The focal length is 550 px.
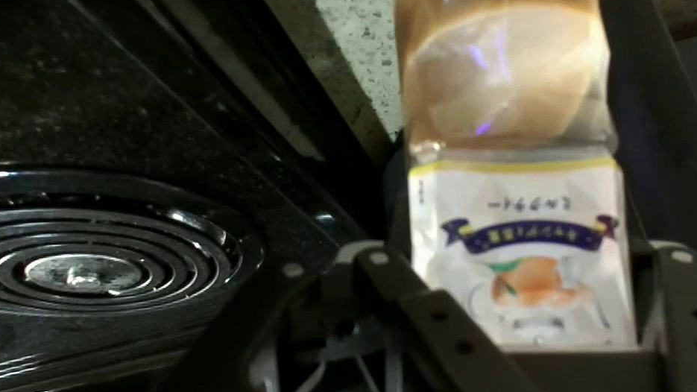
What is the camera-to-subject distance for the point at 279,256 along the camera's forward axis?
0.334 m

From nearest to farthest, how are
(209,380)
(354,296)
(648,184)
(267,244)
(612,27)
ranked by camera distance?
(209,380) → (354,296) → (648,184) → (612,27) → (267,244)

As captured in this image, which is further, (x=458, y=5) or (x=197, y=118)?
(x=197, y=118)

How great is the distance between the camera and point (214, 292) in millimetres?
360

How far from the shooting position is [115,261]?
0.292 metres

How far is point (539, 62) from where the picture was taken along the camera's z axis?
0.469 ft

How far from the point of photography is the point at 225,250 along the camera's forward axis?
304mm

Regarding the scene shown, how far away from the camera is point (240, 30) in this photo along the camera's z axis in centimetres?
22.7

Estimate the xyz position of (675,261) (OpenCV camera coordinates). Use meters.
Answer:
(0.074, 0.015, 0.118)

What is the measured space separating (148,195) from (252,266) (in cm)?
9.8

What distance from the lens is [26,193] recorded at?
0.235m

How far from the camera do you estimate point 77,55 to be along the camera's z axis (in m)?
0.175

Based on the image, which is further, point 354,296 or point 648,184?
point 648,184

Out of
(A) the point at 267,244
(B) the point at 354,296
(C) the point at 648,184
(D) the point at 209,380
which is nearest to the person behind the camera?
(D) the point at 209,380

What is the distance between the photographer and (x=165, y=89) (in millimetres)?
192

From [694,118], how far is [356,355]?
0.144 meters

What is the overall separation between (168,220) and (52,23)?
11.9 cm

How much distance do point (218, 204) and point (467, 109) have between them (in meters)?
0.153

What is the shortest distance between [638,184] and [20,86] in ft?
0.674

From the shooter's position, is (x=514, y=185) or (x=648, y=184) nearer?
(x=514, y=185)

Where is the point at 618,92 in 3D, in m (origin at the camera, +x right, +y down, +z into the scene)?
(0.098, -0.038, 0.190)

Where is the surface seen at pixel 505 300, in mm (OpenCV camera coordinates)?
(40, 27, 136)

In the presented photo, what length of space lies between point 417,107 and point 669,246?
7.5 cm
